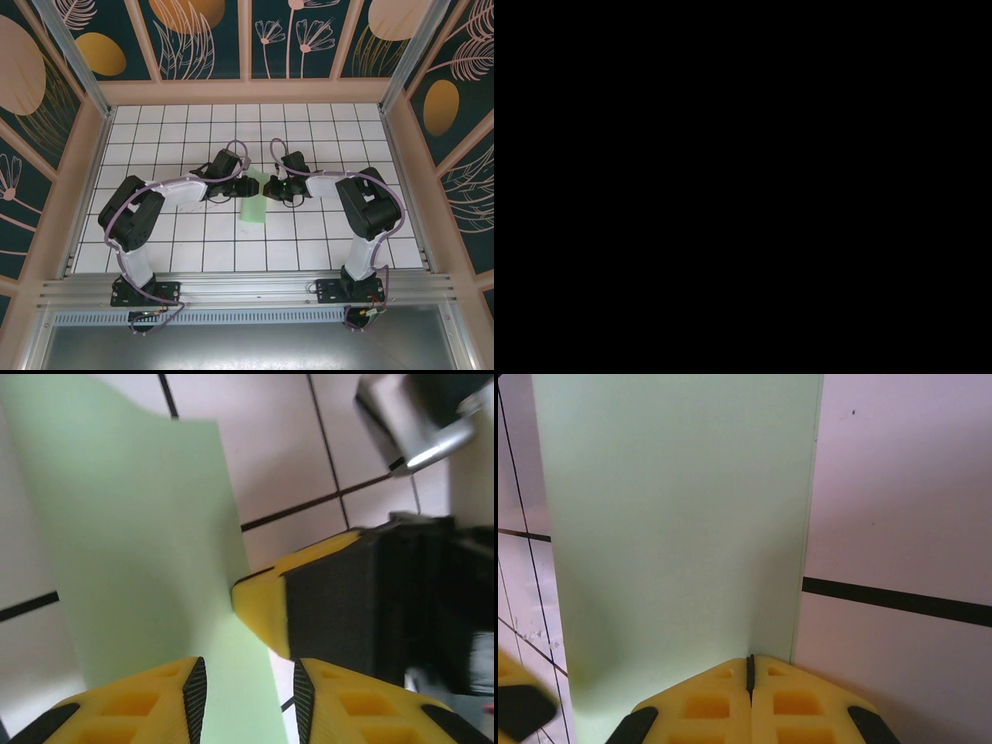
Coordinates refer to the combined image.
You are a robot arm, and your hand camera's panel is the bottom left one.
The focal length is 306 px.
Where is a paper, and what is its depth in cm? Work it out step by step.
Pixel: (139, 544)
Edge pixels: (57, 586), (240, 530)
Apparent span = √((240 - 57)² + (586 - 530)²) = 191 px
Real span ≈ 8.3 cm
Depth = focal length · real span / apparent span = 306 · 8.3 / 191 = 13.3 cm
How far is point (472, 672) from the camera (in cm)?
8.4
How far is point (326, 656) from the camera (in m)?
0.12
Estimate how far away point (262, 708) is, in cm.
15.9
